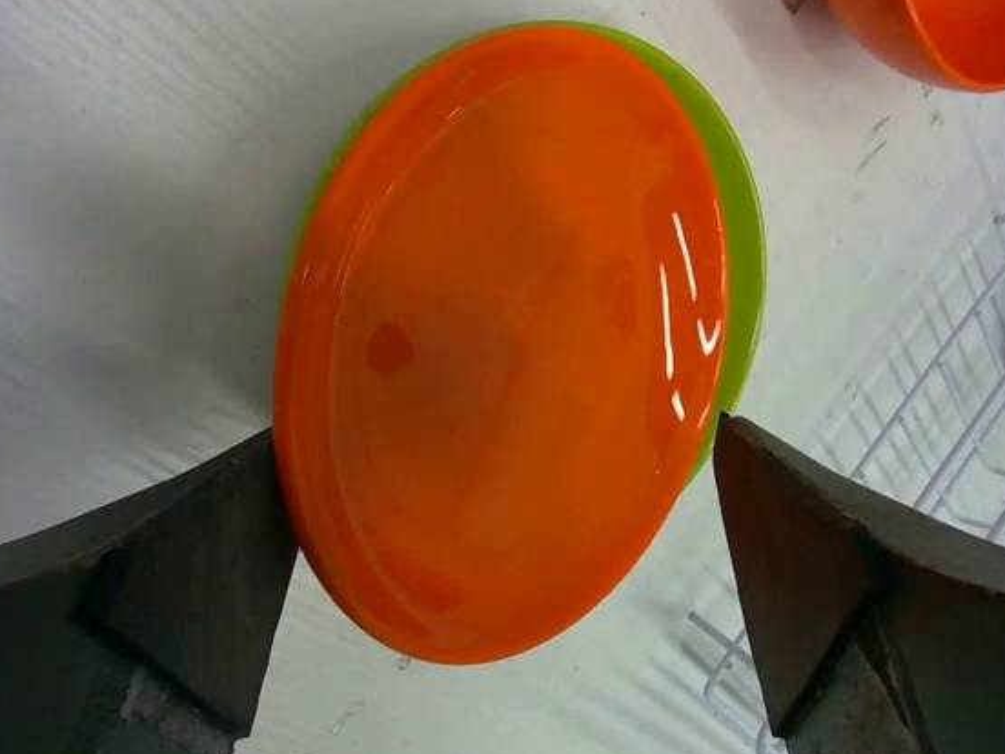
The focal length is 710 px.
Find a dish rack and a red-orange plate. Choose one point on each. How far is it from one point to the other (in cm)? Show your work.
Dish rack: pixel (931, 428), depth ≈ 33.7 cm
Red-orange plate: pixel (519, 170), depth ≈ 15.7 cm
Gap across the image ≈ 20.5 cm
Depth gap = 33.7 - 15.7 = 18.0 cm
Distance = sqrt(gap across the image^2 + depth gap^2) = sqrt(20.5^2 + 18.0^2) = 27.3 cm
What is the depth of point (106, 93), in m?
0.146
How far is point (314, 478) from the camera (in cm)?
13.4
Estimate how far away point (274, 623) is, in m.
0.130
